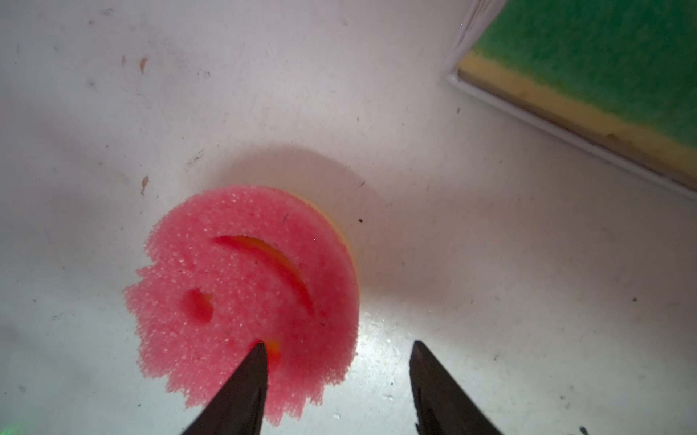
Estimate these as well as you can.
Relative to my fingers, the smiley sponge located at (245, 293) is on my left.
The vertical component of the smiley sponge located at (245, 293)'s offset from the gripper axis, in the wrist image, is 1.6 centimetres up.
The fingertips would draw even with the smiley sponge located at (245, 293) after a forward move of 1.5 centimetres.
